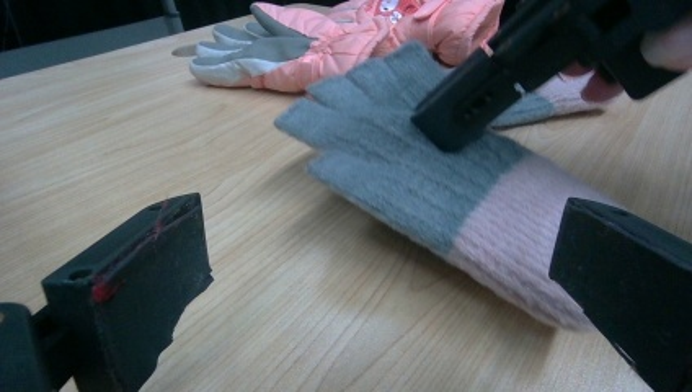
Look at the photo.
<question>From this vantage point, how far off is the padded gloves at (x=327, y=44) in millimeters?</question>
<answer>285</answer>
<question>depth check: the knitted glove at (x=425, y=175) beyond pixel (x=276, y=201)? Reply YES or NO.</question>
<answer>NO</answer>
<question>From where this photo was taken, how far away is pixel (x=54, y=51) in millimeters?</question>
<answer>1119</answer>
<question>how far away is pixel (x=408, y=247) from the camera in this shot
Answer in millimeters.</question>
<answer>170</answer>
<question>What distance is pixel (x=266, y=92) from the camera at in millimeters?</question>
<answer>317</answer>
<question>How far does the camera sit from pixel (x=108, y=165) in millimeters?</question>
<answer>234</answer>
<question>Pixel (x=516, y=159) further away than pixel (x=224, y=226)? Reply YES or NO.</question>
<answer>NO</answer>
